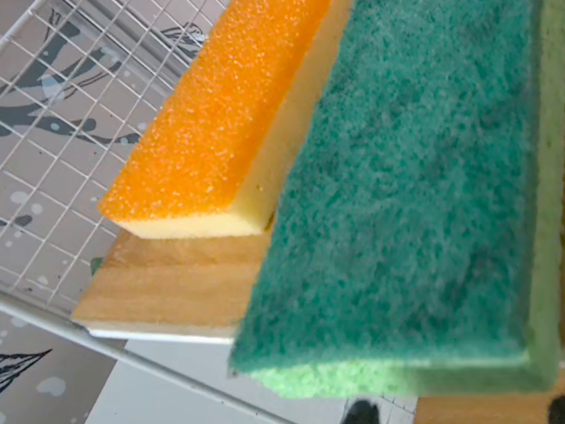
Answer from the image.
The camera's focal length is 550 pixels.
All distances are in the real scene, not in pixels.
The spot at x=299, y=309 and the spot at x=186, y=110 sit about 12.1 cm from each other.
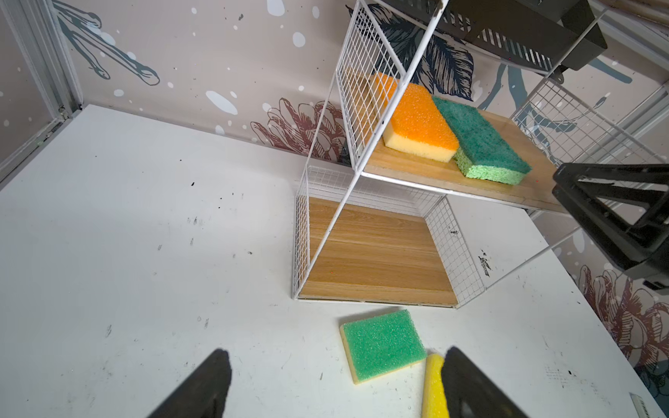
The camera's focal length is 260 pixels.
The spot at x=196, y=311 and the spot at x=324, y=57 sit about 46.2 cm from each other.
